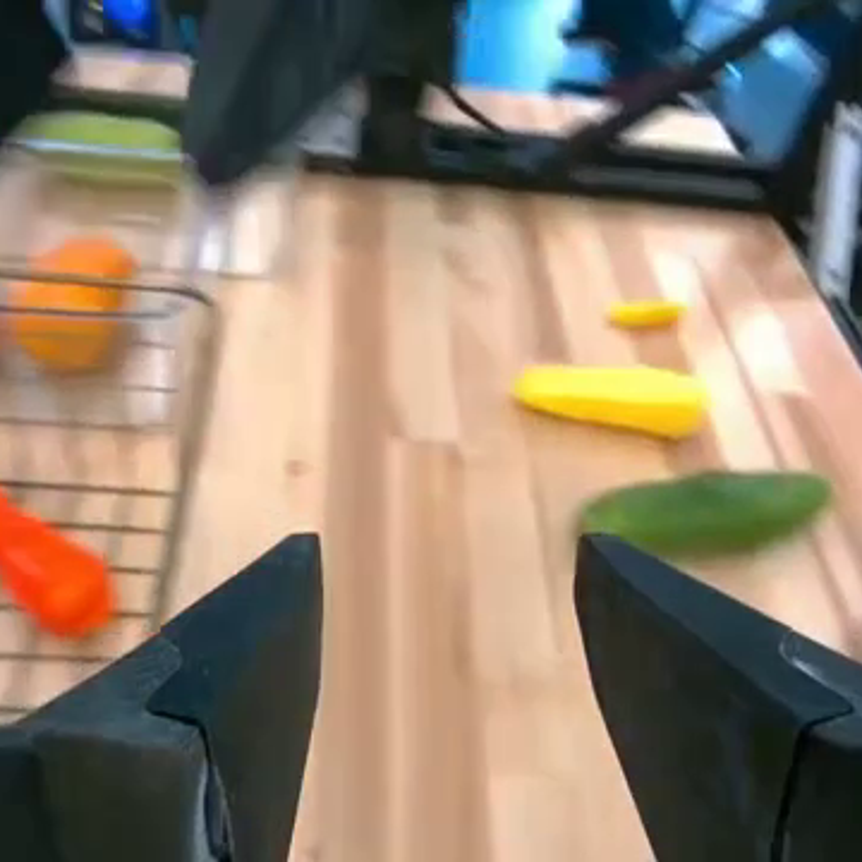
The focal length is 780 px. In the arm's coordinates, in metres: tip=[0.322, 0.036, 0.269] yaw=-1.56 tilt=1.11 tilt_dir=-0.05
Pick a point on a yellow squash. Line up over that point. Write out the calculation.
Yellow squash: pixel (645, 398)
Where the gripper would land: below the picture
Error right in the picture ≈ 0.184 m
Error up in the picture ≈ 0.297 m
Picture right, in the arm's axes = (cos(yaw), sin(yaw)) = (cos(-1.56), sin(-1.56)) = (0.011, -1.000)
Picture up, in the arm's axes = (-sin(yaw), cos(yaw)) = (1.000, 0.011)
Move = error right * picture right + error up * picture up = 0.184 * (0.011, -1.000) + 0.297 * (1.000, 0.011) = (0.299, -0.181) m
New position = tip + move = (0.322, 0.036) + (0.299, -0.181) = (0.621, -0.145) m
Length of the move = sqrt(0.299^2 + (-0.181)^2) = 0.350 m
Lined up already (within 0.02 m)? 0.350 >= 0.02, so no
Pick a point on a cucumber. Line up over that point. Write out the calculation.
Cucumber: pixel (709, 513)
Where the gripper would land: below the picture
Error right in the picture ≈ 0.202 m
Error up in the picture ≈ 0.209 m
Picture right, in the arm's axes = (cos(yaw), sin(yaw)) = (cos(-1.56), sin(-1.56)) = (0.011, -1.000)
Picture up, in the arm's axes = (-sin(yaw), cos(yaw)) = (1.000, 0.011)
Move = error right * picture right + error up * picture up = 0.202 * (0.011, -1.000) + 0.209 * (1.000, 0.011) = (0.211, -0.200) m
New position = tip + move = (0.322, 0.036) + (0.211, -0.200) = (0.533, -0.164) m
Length of the move = sqrt(0.211^2 + (-0.200)^2) = 0.291 m
Lined up already (within 0.02 m)? 0.291 >= 0.02, so no
